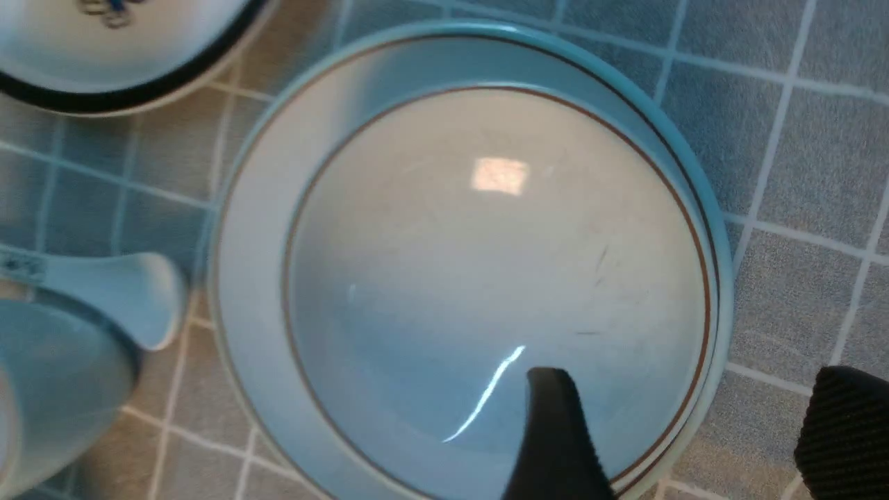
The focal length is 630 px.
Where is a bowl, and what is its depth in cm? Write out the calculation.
Pixel: (471, 264)
Opposite edges: (214, 260), (730, 260)
Apparent size = 730 − 214 = 516 px
Real size ≈ 17.7 cm
Depth = focal length × real size / apparent size = 630 × 17.7 / 516 = 21.6 cm
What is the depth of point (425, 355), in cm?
22.8
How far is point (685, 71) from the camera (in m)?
0.212
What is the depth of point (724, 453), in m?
0.217
